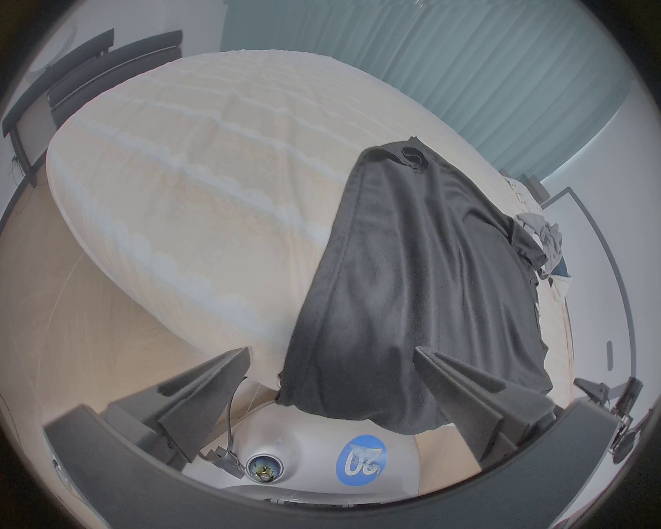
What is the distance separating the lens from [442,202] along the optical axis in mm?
203

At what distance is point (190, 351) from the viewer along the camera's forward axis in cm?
9.5

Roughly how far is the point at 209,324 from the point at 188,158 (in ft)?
0.459

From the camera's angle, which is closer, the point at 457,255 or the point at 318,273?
the point at 318,273

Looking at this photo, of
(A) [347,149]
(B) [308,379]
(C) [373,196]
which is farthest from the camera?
(A) [347,149]

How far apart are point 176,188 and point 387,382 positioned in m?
0.206

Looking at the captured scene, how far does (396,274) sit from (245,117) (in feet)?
0.780

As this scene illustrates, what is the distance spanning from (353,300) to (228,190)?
12.2cm

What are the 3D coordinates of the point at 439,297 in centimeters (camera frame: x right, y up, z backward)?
(9.8, -3.0, -14.2)

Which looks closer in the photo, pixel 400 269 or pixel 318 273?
pixel 318 273

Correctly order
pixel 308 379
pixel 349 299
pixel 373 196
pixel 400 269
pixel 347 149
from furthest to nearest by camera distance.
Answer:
pixel 347 149 → pixel 373 196 → pixel 400 269 → pixel 349 299 → pixel 308 379

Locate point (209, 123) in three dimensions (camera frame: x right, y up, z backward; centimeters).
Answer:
(-13.0, 15.2, -13.8)

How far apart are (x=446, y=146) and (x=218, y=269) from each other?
2.174 feet

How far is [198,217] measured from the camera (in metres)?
0.103

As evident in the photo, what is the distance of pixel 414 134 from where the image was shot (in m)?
0.334

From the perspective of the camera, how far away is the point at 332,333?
0.103 metres

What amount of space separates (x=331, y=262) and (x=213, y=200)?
0.097 metres

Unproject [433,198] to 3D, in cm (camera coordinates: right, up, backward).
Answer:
(13.6, 8.5, -20.5)

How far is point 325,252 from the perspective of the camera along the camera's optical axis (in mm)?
123

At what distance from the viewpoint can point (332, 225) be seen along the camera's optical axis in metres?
0.138

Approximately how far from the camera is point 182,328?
0.090 metres

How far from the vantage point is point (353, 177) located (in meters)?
0.168
